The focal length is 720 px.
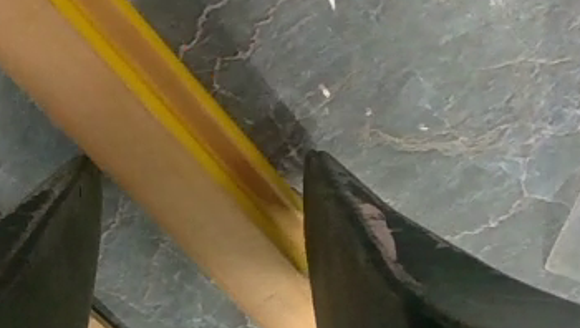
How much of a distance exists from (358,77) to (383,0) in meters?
0.016

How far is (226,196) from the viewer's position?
0.138 metres

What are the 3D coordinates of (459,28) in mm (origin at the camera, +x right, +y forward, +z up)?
(33, 145, 27)

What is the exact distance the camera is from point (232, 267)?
0.150 meters

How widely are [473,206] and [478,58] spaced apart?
0.115 ft

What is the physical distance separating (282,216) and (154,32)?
0.149ft

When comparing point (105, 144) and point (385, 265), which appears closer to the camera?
point (385, 265)

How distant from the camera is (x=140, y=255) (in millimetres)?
160

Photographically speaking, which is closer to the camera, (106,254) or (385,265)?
(385,265)

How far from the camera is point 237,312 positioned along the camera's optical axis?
171mm

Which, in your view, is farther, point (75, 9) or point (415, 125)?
point (415, 125)

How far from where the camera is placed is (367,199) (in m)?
0.118

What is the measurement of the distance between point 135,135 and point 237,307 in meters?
0.058

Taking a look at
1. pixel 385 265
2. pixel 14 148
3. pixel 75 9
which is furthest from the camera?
pixel 14 148

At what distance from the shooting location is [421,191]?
0.531 ft

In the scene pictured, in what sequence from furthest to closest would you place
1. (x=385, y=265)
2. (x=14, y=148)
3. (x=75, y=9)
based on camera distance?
(x=14, y=148)
(x=75, y=9)
(x=385, y=265)

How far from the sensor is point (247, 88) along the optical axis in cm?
14.4

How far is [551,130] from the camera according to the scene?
6.25 inches

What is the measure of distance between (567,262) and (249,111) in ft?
0.277

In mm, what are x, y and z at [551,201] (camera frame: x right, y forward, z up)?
(57, 168, -8)

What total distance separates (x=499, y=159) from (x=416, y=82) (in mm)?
27

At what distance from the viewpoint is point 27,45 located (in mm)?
120

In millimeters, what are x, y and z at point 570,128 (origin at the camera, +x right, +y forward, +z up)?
(59, 159, 8)
